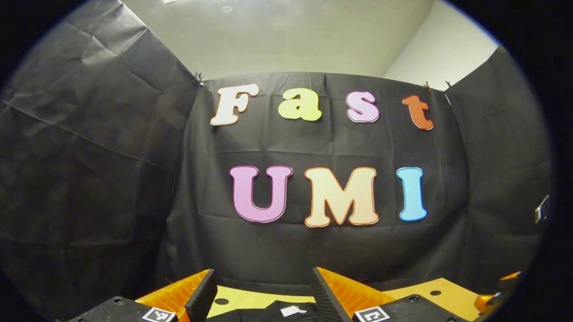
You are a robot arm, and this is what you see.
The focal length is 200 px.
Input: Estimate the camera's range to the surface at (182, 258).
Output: 0.751 metres.
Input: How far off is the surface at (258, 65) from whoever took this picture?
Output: 2.168 metres.
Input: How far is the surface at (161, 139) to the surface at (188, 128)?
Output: 0.264 metres.
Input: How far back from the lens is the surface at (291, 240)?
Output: 0.757 metres.
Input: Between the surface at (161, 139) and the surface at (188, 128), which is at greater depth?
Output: The surface at (188, 128).
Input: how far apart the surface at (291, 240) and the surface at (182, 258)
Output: 0.588 metres.
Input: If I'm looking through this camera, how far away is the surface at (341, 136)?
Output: 0.860 metres.
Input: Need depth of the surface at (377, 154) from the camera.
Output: 0.808 metres.
